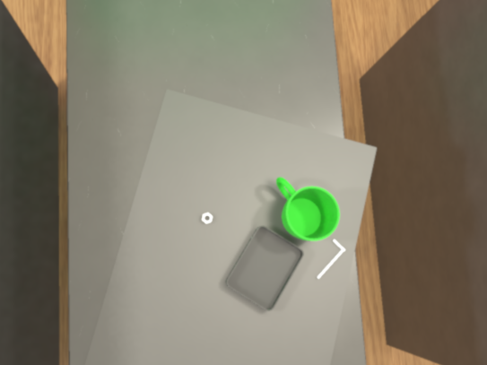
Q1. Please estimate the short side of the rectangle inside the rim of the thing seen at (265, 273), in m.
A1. approx. 0.09 m

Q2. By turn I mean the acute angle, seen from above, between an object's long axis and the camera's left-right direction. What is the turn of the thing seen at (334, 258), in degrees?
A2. approx. 46 deg

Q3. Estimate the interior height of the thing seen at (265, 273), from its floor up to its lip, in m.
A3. approx. 0.02 m

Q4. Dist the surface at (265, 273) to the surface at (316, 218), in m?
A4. approx. 0.13 m

